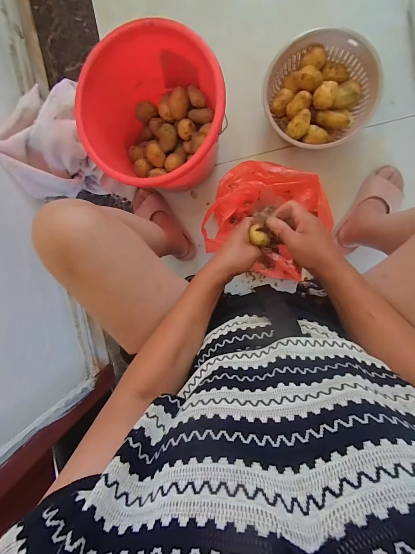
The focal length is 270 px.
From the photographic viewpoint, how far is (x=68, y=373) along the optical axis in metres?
0.68

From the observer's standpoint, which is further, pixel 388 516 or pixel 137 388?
pixel 137 388

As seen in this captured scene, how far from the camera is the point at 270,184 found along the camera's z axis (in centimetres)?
66.7

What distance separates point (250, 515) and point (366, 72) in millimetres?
836

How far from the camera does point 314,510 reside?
164 mm

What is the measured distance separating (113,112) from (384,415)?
0.69m

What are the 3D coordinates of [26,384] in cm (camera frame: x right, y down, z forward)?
(-38.1, 22.7, 56.4)

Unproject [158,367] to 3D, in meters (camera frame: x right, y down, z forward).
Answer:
(-0.064, 0.118, 0.350)

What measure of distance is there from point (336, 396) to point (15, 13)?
110.5 centimetres

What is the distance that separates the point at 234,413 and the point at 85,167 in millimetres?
697

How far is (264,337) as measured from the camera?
0.34 m

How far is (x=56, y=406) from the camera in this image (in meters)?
0.61

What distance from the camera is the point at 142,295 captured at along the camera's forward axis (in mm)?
370

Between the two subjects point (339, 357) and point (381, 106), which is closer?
point (339, 357)

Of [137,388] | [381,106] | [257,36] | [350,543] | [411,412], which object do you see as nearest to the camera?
[350,543]

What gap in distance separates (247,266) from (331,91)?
476mm

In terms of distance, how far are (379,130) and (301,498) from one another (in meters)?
0.86

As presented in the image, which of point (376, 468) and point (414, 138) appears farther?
point (414, 138)

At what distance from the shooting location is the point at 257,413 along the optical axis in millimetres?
228

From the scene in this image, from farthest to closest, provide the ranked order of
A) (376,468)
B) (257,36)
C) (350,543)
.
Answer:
(257,36), (376,468), (350,543)

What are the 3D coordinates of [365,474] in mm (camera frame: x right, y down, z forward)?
(104, 129, 175)

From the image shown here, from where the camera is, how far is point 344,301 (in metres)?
0.36

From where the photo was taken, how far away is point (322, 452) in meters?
0.19
